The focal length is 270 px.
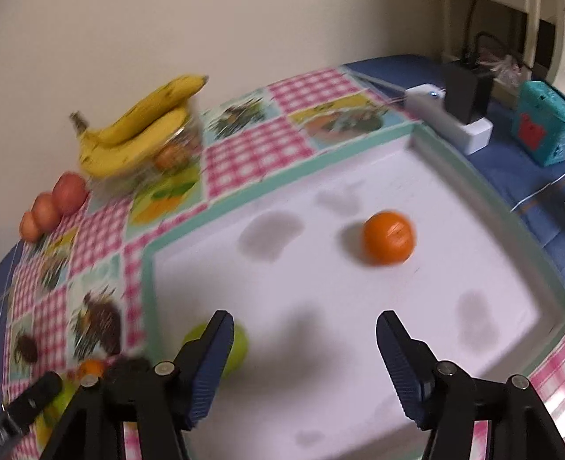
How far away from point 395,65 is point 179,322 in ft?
1.679

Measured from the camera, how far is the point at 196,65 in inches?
14.62

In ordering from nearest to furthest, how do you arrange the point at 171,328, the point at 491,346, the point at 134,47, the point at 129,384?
the point at 129,384, the point at 491,346, the point at 171,328, the point at 134,47

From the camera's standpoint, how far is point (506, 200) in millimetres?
189

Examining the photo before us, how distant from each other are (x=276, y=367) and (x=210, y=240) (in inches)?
5.16

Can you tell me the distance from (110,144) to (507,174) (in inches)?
19.42

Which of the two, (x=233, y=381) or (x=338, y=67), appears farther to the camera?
(x=338, y=67)

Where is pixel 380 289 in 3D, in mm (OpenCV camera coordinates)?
(70, 42, 181)

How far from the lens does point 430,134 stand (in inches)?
8.50

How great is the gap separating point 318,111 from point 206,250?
0.234 meters

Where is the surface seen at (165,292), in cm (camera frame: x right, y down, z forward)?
(-10.8, 5.5, 22.6)

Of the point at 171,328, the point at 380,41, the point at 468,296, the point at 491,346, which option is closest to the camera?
the point at 491,346

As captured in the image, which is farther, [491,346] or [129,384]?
[491,346]

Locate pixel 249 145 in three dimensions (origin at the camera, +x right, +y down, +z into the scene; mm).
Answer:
(-42, -105, 324)

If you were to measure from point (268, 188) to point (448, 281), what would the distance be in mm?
167

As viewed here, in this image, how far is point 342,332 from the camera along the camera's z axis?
172mm

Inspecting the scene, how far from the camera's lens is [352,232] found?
213 millimetres

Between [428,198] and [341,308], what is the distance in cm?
12.3

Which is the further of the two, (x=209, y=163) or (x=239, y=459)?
(x=209, y=163)

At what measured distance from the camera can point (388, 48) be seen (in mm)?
412

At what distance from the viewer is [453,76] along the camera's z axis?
0.666ft

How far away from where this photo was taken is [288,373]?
0.165 meters

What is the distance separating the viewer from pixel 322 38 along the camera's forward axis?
1.258 ft
